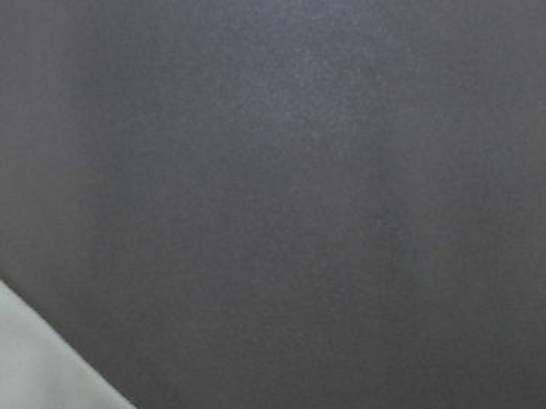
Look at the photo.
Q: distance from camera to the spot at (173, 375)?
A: Approx. 0.163 m.
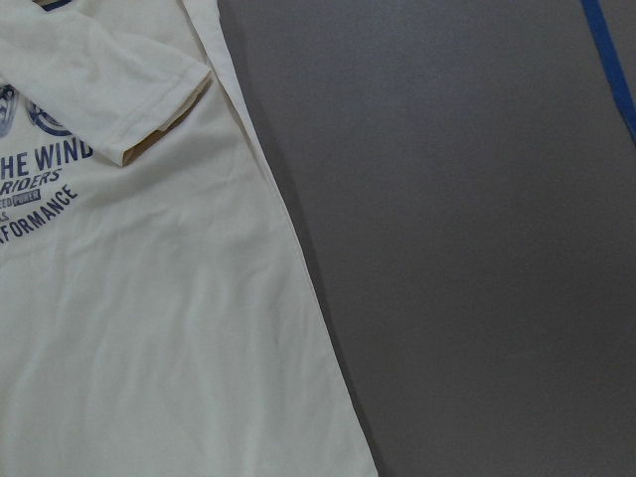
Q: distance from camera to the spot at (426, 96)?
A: Approx. 0.281 m.
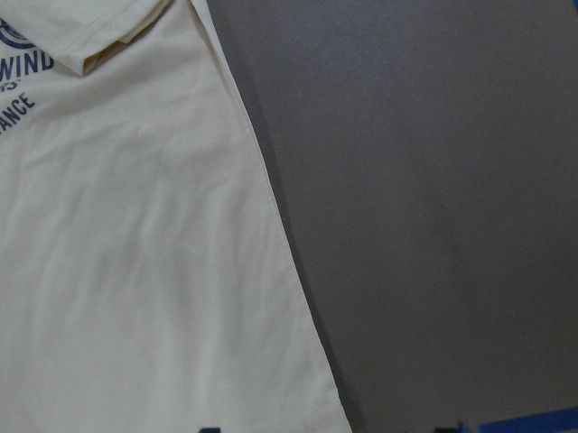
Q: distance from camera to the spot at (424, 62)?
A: Approx. 0.246 m.
